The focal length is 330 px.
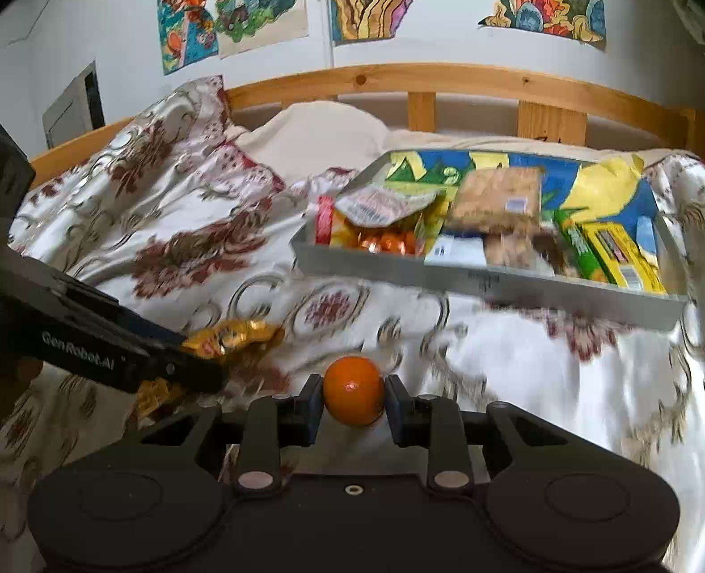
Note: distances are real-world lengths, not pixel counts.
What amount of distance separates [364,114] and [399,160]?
126mm

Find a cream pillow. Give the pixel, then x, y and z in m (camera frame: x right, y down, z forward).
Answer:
(315, 129), at (-0.062, -0.264, 0.517)

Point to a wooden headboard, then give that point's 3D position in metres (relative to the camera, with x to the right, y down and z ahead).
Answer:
(439, 81), at (0.143, -0.344, 0.469)

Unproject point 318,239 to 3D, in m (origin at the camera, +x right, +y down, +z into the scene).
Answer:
(-0.031, -0.042, 0.301)

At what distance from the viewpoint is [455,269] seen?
0.238 meters

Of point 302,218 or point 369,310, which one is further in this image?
point 302,218

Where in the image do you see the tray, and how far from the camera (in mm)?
[485, 280], 230 mm

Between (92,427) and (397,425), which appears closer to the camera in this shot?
(397,425)

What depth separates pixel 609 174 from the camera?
306 millimetres

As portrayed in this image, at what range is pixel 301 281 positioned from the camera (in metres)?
0.317

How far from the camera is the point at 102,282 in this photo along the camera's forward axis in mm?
284

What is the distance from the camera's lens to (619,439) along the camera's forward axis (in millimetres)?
121

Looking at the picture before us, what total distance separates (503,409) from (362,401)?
60 mm

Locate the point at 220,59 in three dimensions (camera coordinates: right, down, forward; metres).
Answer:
(-0.329, -0.573, 0.650)

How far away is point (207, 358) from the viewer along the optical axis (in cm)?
17.6

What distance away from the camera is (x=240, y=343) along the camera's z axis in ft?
0.631

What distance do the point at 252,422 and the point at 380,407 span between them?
68mm

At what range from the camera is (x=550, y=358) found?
0.558 feet

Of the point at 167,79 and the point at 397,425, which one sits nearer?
the point at 397,425

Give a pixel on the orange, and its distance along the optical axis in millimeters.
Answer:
(354,387), 131 millimeters

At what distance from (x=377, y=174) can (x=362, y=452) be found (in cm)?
38.3

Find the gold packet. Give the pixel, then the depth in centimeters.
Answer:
(234, 333), 19.5 centimeters
